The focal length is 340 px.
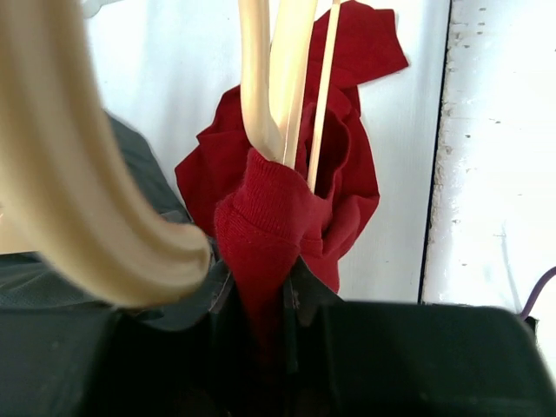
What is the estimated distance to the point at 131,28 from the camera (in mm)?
510

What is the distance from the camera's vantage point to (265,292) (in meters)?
0.101

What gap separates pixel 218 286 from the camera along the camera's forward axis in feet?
0.316

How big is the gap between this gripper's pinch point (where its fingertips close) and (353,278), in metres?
0.323

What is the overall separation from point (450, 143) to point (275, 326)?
1.316ft

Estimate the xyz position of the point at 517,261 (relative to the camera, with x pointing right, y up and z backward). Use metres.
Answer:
(0.290, -0.057, -0.401)

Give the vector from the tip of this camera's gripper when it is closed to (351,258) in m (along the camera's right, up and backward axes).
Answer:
(0.106, -0.041, -0.297)

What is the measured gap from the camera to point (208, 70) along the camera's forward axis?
19.08 inches

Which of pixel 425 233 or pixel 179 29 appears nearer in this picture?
pixel 425 233

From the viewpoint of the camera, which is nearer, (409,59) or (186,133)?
(409,59)

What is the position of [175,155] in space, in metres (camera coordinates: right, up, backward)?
(-0.146, 0.087, -0.498)

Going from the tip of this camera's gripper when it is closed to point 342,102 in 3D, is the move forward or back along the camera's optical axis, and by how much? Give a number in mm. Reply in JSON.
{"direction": "forward", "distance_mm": 260}

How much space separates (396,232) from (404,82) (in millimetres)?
190

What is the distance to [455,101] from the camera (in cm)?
41.5

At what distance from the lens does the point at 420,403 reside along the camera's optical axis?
29mm

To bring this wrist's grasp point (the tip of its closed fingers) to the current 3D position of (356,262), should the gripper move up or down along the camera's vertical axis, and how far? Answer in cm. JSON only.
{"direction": "down", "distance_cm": 4.7}

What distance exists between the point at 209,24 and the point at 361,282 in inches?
16.47

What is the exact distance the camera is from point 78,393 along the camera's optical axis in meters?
0.031

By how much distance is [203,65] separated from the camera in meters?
0.486

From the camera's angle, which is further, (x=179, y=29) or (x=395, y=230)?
(x=179, y=29)

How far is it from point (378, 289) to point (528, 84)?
0.996 feet

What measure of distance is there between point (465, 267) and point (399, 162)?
5.98 inches

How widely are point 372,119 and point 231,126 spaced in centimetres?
18.4

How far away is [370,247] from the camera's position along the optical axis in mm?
441

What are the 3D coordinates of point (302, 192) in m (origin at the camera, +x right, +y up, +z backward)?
(0.009, 0.007, -0.108)
